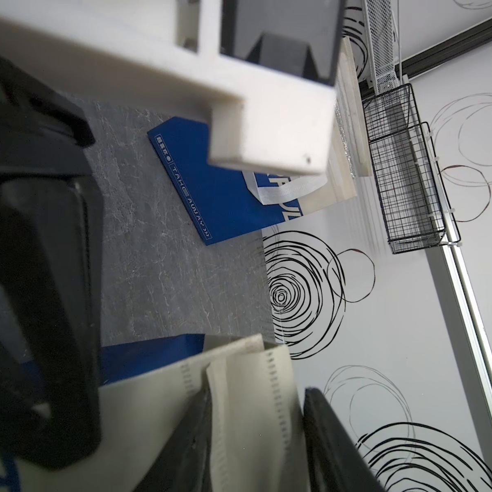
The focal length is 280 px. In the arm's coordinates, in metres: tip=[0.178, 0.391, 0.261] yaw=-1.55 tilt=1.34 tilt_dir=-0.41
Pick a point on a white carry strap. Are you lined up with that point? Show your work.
White carry strap: at (272, 195)
Going straight down, the gripper lands at: (261, 401)
Gap right in the picture ≈ 0.165 m
Gap up in the picture ≈ 0.277 m
Picture right, in the arm's axes = (cos(yaw), sin(yaw)) = (cos(-1.55), sin(-1.55)) = (0.021, -1.000)
Picture up, in the arm's axes = (-sin(yaw), cos(yaw)) = (1.000, 0.021)
Move = gap right * picture right + gap up * picture up = 0.165 * (0.021, -1.000) + 0.277 * (1.000, 0.021) = (0.280, -0.159) m
Target = tip + move = (0.178, 0.391) + (0.280, -0.159) = (0.458, 0.232) m
Distance to move = sqrt(0.280^2 + (-0.159)^2) = 0.322 m
Lined up (within 0.02 m)? 0.322 >= 0.02, so no
